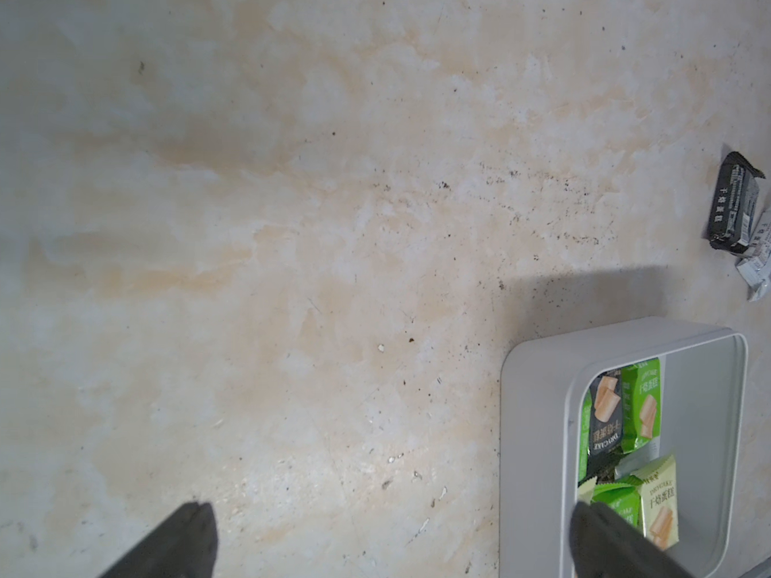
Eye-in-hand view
Scrolling through this picture from its lower end, which of the black packet located at (x=737, y=187) or the green packet located at (x=642, y=398) do you come across first? Answer: the green packet
If this photo were printed on thin paper and viewed from the front, which side would the green packet located at (x=642, y=398) be on, left or right? Answer: right
